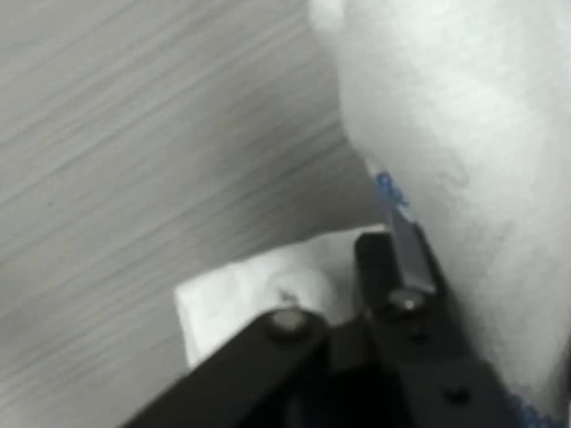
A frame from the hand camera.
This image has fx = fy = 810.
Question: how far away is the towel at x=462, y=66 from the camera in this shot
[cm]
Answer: ~12.6 centimetres

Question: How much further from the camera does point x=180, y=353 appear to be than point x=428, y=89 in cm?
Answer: ~9.3 centimetres

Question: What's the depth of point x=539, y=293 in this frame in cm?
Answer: ~12.9 centimetres

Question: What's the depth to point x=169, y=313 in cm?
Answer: ~21.6 centimetres

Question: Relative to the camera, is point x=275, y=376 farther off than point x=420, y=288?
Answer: no

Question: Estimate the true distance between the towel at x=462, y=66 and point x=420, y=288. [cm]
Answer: ~3.7 centimetres

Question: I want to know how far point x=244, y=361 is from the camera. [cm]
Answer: ~11.2 centimetres

